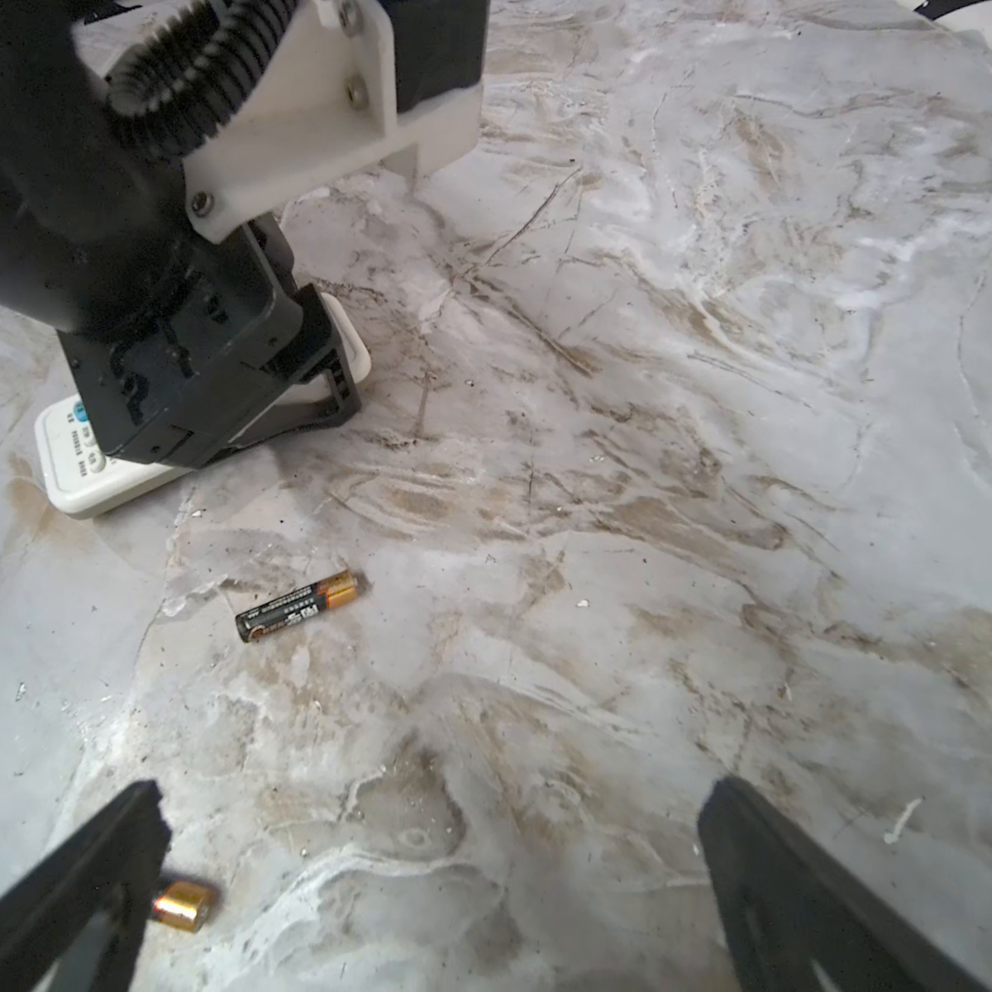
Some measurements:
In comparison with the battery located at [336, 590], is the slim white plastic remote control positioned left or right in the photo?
left
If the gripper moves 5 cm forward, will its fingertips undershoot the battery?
yes
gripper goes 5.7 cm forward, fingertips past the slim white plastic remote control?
no
